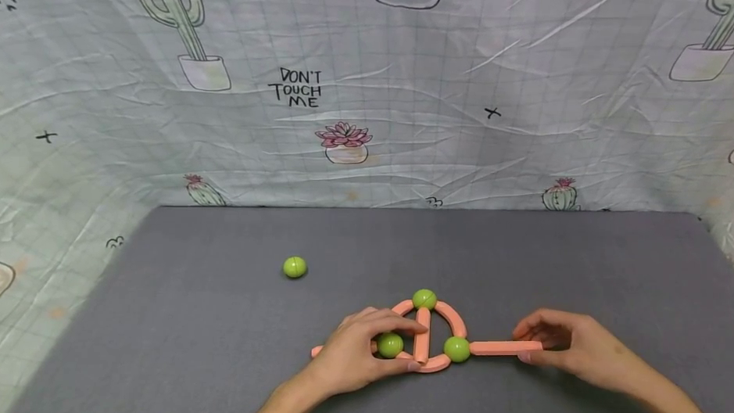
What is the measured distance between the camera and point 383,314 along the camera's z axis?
45.2 centimetres

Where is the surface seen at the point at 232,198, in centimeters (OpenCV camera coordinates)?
(-24.5, -1.4, 69.7)

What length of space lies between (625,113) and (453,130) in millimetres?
246

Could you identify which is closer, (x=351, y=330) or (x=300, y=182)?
(x=351, y=330)

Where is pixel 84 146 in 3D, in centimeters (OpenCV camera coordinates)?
(-42.5, -9.8, 59.6)

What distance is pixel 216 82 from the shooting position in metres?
0.515

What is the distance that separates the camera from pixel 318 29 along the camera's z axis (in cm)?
45.8

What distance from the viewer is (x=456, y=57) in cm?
45.6

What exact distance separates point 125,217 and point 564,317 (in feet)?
2.387

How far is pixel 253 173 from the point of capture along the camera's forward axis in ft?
2.123

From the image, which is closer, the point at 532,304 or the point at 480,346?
the point at 480,346

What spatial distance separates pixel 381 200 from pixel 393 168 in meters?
0.082

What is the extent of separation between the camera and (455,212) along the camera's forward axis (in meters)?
0.672

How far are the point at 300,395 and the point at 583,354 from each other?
0.301 m

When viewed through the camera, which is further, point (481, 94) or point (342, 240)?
point (342, 240)

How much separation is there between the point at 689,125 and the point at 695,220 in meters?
0.233

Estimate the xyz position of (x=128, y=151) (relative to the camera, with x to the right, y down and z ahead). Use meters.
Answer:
(-0.378, -0.095, 0.622)

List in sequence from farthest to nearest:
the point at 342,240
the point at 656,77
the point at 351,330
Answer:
the point at 342,240
the point at 656,77
the point at 351,330

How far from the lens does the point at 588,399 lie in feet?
1.338

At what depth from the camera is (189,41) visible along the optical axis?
1.582 feet

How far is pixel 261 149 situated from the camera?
1.977 feet

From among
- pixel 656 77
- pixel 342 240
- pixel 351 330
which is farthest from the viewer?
pixel 342 240

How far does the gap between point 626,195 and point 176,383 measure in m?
0.769
